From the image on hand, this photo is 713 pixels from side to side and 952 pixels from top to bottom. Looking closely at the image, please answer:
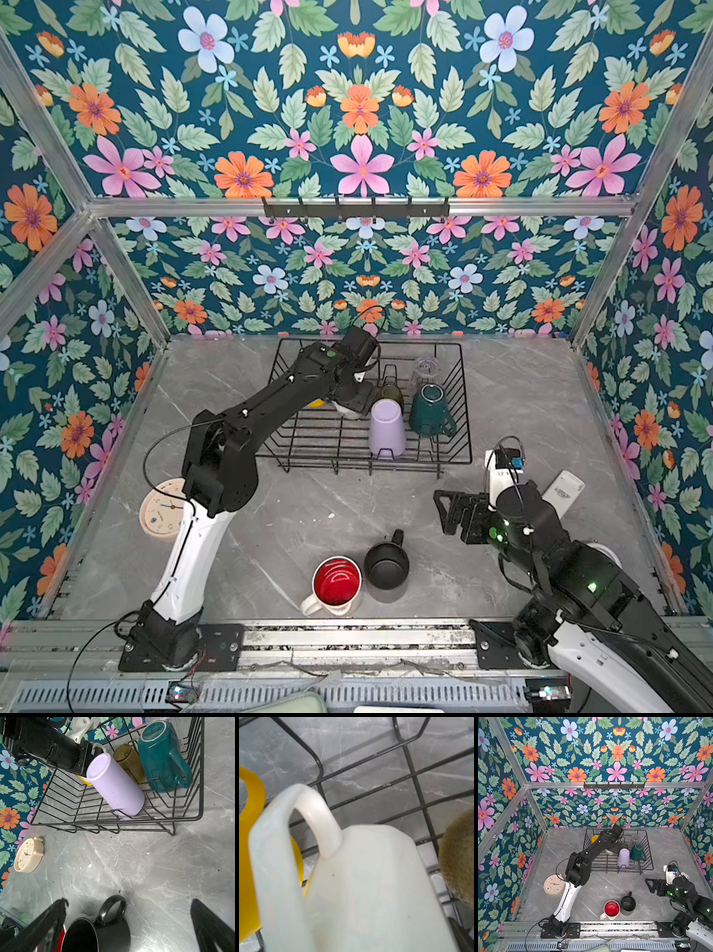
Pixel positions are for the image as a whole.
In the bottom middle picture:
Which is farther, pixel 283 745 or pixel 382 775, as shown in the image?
pixel 283 745

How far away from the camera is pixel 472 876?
8.5cm

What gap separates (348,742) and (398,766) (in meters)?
0.054

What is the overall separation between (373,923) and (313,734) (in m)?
0.174

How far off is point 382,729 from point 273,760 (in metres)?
0.116

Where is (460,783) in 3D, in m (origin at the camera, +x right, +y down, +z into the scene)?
(0.093, -0.043, 0.143)

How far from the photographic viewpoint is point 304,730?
0.575 feet

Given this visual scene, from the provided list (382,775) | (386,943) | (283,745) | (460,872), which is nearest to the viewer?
(386,943)

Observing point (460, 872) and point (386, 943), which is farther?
point (460, 872)

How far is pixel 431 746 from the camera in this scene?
0.147 meters

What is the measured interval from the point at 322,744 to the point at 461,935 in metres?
0.179

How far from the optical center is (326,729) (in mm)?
170

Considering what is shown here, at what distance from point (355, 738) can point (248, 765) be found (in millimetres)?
119

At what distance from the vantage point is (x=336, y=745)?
0.553ft

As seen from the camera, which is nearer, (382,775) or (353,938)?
(353,938)

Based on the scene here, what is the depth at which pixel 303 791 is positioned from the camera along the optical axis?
7.6 cm

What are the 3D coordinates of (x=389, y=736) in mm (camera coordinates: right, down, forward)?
(31, -86, 156)

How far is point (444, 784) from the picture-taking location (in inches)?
5.75

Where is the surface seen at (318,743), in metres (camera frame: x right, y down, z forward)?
(-0.038, -0.086, 0.173)

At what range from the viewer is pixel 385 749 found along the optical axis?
0.516 feet

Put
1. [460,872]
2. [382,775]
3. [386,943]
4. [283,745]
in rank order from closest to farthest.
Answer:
1. [386,943]
2. [460,872]
3. [382,775]
4. [283,745]

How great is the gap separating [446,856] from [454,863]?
1.1 centimetres

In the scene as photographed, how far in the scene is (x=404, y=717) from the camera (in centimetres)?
15.1
